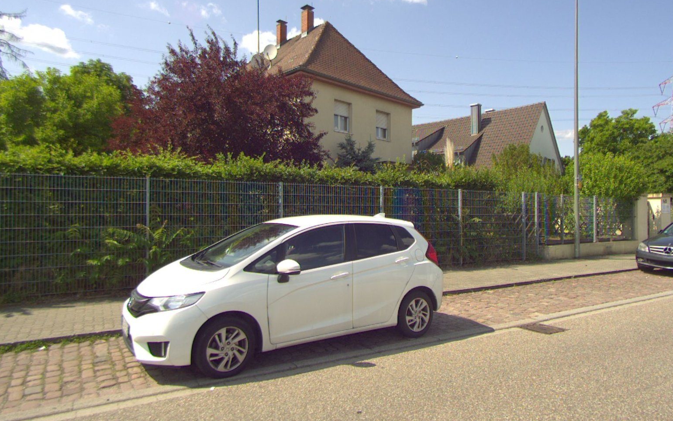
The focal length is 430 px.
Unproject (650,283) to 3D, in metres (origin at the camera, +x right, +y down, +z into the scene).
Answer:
(6.61, 1.47, 9.10)

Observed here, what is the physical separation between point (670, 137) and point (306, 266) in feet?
89.0

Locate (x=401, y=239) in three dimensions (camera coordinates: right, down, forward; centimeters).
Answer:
(84, 36, 555)

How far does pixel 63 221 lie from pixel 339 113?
14.6m

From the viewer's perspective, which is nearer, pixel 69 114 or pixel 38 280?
pixel 38 280

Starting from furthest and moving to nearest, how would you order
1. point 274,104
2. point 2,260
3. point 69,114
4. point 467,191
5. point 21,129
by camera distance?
point 69,114 > point 21,129 > point 274,104 > point 467,191 > point 2,260

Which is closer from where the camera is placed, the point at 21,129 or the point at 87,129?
the point at 21,129

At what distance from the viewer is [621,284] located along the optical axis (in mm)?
8931

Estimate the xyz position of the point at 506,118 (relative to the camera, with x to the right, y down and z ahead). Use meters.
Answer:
(13.69, -7.11, 34.56)

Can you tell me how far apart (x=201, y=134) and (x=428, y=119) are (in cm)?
3198

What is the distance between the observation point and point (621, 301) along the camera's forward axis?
7.48 meters

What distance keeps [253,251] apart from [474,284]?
5.56 m

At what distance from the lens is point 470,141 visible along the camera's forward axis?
34.7 metres

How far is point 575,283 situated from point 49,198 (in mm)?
10031

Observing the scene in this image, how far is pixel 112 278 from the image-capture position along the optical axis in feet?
23.8

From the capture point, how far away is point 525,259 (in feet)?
39.6

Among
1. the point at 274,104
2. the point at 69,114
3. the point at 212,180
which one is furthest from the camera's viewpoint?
the point at 69,114

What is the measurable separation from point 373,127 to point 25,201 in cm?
1701

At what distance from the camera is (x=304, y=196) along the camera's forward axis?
1019 cm

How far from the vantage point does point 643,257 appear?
35.8ft

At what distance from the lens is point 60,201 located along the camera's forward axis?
7760 mm

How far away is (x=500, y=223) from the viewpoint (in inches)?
518

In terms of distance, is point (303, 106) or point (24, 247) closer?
point (24, 247)
